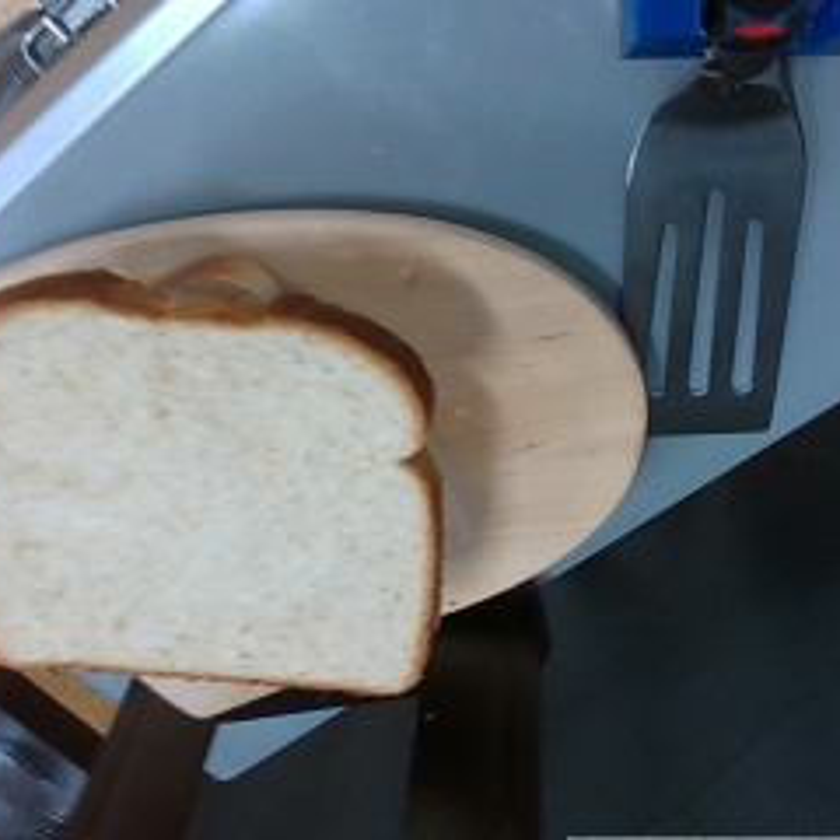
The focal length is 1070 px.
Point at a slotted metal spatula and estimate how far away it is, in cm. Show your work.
Pixel: (719, 162)
Edges: (628, 241), (796, 249)
Apparent size = sqrt((796 - 628)**2 + (249 - 241)**2) = 168 px
Physical size ~ 4.1 cm
Depth = focal length * physical size / apparent size = 1070 * 4.1 / 168 = 26.1 cm
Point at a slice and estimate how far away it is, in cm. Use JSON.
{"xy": [197, 481], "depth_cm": 22.8}
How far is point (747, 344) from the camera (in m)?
0.279
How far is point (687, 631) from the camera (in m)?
0.499
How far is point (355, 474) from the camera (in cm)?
22.6
